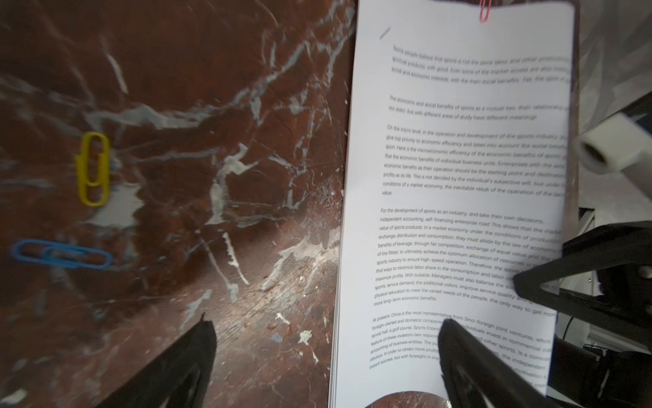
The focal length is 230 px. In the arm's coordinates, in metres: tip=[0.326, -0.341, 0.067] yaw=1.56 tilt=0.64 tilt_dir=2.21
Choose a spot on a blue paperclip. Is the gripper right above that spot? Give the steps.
Blue paperclip: at (75, 251)
Spot straight below the gripper: (280, 282)
Error right in the image ≈ -0.087 m
Error up in the image ≈ 0.032 m
Image right, in the arm's axes = (cos(yaw), sin(yaw)) = (cos(1.56), sin(1.56)) = (0.011, 1.000)
Image up, in the arm's axes = (-sin(yaw), cos(yaw)) = (-1.000, 0.011)
Move = error right × image right + error up × image up = -0.087 × (0.011, 1.000) + 0.032 × (-1.000, 0.011) = (-0.033, -0.087) m
Target = tip + move = (0.326, -0.341) + (-0.033, -0.087) = (0.293, -0.428) m
Length of the move = √((-0.033)² + (-0.087)²) = 0.093 m
Lined up (within 0.02 m)? 0.093 ≥ 0.02, so no
